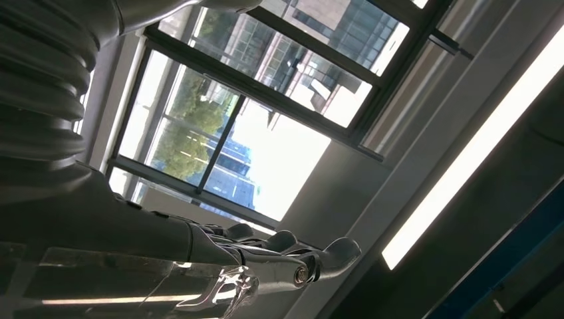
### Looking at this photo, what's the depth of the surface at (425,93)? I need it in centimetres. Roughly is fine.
303

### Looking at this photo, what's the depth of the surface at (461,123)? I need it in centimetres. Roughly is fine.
286

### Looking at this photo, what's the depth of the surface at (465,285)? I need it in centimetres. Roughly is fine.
130

